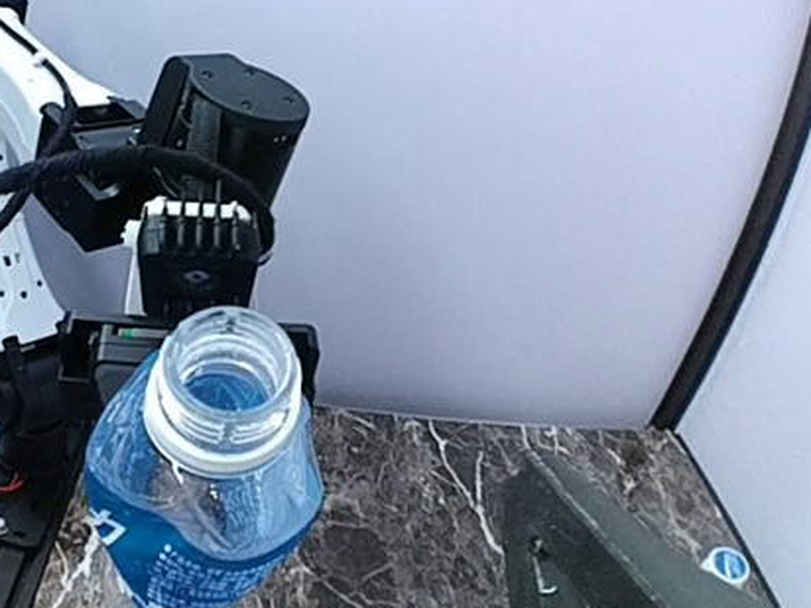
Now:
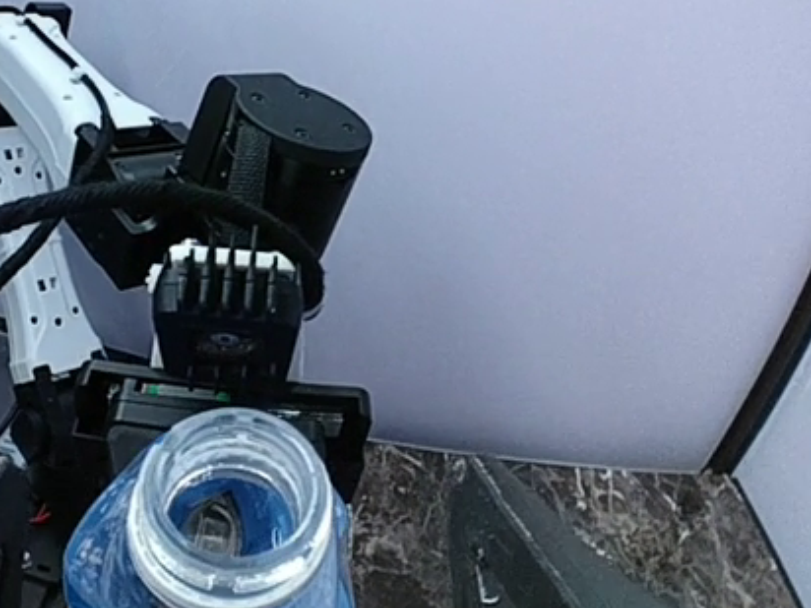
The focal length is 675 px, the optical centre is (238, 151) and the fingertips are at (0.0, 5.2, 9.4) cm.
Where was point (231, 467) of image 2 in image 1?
[220, 361]
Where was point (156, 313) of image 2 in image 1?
[140, 257]
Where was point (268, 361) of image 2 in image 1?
[232, 295]
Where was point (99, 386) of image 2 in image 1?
[80, 334]
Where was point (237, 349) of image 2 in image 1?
[206, 285]
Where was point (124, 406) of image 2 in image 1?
[105, 347]
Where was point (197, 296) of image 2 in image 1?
[176, 238]
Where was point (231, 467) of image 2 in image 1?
[220, 362]
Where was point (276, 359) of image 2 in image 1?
[238, 293]
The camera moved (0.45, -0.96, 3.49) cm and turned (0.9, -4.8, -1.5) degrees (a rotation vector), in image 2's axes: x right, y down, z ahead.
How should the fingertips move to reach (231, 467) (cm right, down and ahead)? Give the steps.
In image 1: (220, 361)
Lens distortion: too large to triangulate
Depth ~ 11.3 cm
Right of the camera ~ -0.1 cm
Down from the camera ~ 5.7 cm
From the fingertips = (right, down, depth) - fingertips = (-0.1, 5.7, 11.3) - (0.0, 5.2, 9.4) = (-0.1, 0.5, 1.9) cm
Between the fingers? no
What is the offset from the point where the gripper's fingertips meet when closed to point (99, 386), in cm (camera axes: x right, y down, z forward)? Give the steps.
In image 1: (80, 334)
Lens distortion: too large to triangulate
Depth ~ 21.6 cm
Right of the camera ~ -4.7 cm
Down from the camera ~ 8.0 cm
From the fingertips = (right, down, depth) - fingertips = (-4.7, 8.0, 21.6) - (0.0, 5.2, 9.4) = (-4.7, 2.8, 12.2) cm
Between the fingers? no
